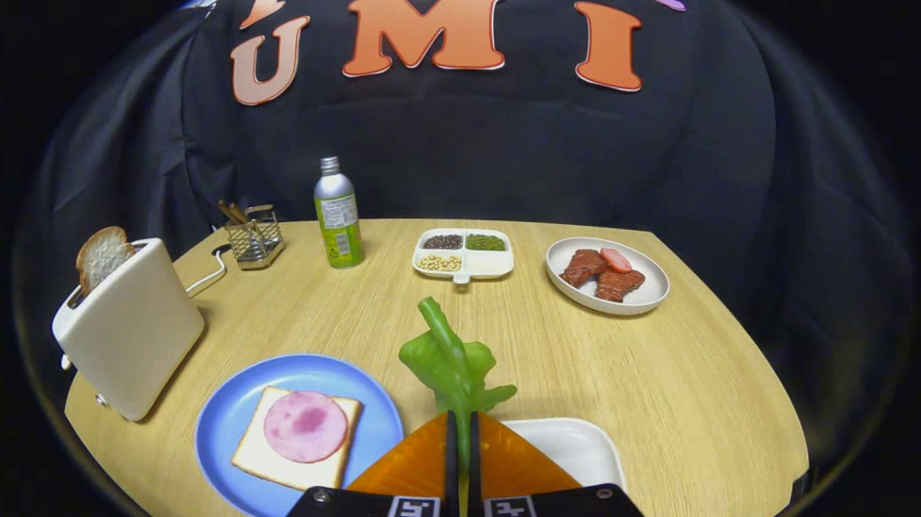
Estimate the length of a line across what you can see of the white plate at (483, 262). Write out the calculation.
Real size ≈ 16.3 cm
Opposite edges: (413, 254), (513, 257)
Size in the image = sqrt((513 - 413)^2 + (257 - 254)^2) = 100 px
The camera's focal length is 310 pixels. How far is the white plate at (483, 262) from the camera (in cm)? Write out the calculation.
Depth = focal length * real size / size in the image = 310 * 16.3 / 100 = 50.5 cm
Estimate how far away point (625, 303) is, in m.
0.37
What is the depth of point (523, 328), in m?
0.37
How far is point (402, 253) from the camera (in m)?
0.54
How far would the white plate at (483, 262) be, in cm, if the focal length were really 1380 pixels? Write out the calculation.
Depth = focal length * real size / size in the image = 1380 * 16.3 / 100 = 224.9 cm
